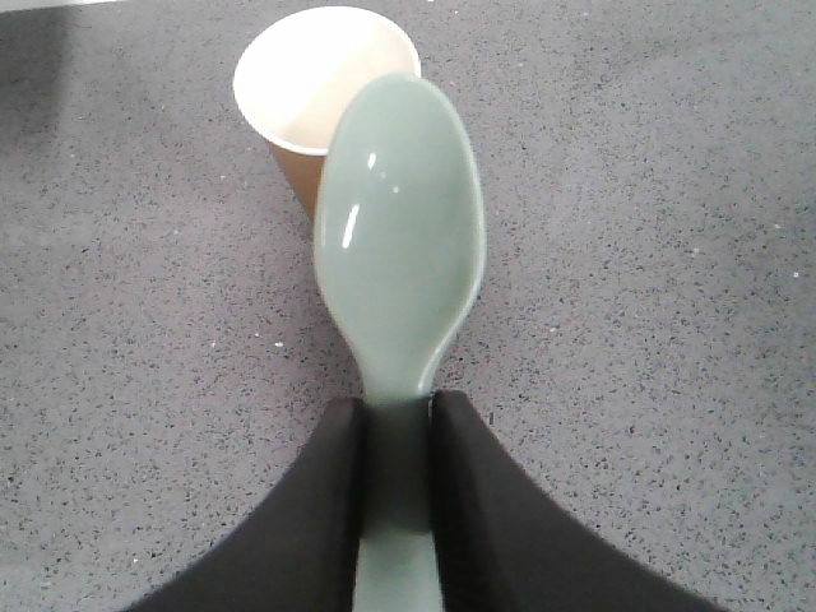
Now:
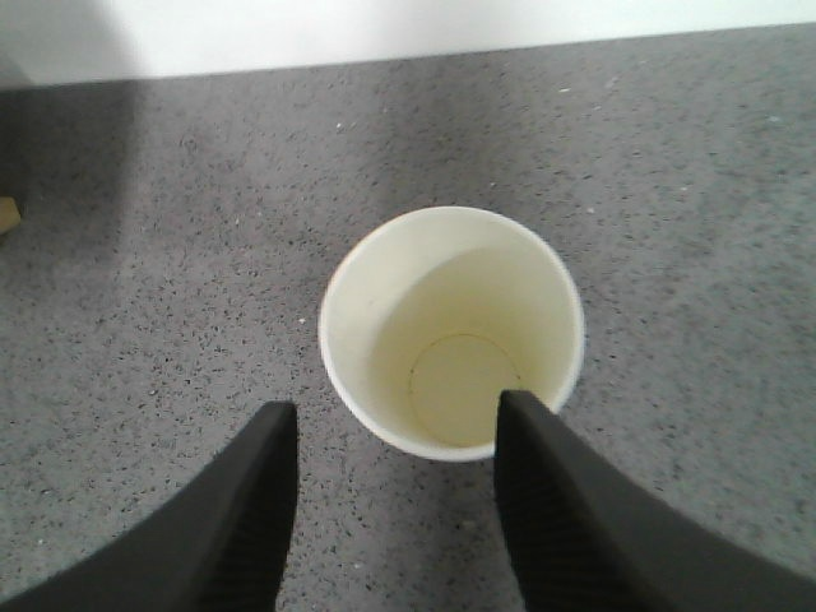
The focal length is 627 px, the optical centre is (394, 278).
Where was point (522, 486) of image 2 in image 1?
on the gripper
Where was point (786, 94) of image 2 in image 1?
out of view
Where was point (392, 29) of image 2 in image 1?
out of view
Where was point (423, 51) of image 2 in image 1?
out of view
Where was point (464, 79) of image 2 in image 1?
out of view
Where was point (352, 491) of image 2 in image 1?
[270, 292]
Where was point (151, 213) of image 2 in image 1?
[85, 105]
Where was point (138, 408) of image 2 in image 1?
[81, 251]
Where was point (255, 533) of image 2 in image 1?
on the gripper
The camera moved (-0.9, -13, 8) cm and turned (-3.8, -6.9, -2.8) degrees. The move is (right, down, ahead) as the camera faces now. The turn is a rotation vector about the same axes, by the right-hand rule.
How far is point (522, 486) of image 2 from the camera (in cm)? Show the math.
Match in image 1: it moves with the camera, so can't triangulate
Estimated depth: about 10.2 cm
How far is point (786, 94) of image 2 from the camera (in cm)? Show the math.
Match in image 1: out of view, so can't triangulate
Estimated depth: about 37.0 cm
